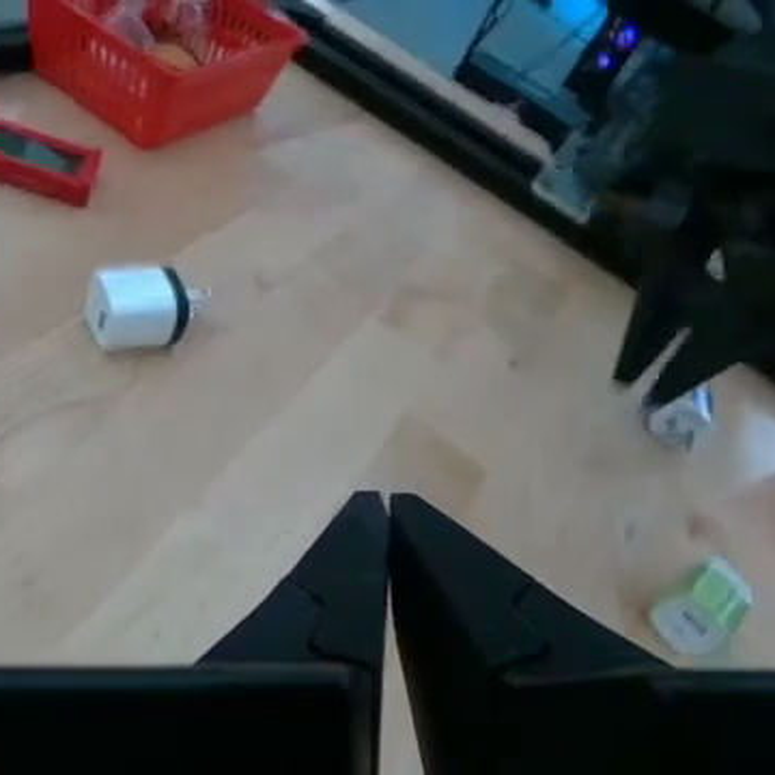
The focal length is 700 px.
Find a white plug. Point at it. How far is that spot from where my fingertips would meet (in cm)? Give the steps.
Where the fingertips would meet: at (384, 517), depth ≈ 11.0 cm
White plug: at (145, 304), depth ≈ 28.1 cm
Ahead = object depth - fingertip depth = 28.1 - 11.0 = 17.1 cm
Right of the fingertips ≈ -8.0 cm
Down from the fingertips ≈ -5.5 cm
Distance = sqrt(ahead^2 + right^2 + down^2) = sqrt(17.1^2 + (-8.0)^2 + (-5.5)^2) = 19.7 cm
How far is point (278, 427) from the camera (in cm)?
30.3
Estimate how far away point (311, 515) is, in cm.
27.8
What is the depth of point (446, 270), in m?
0.445
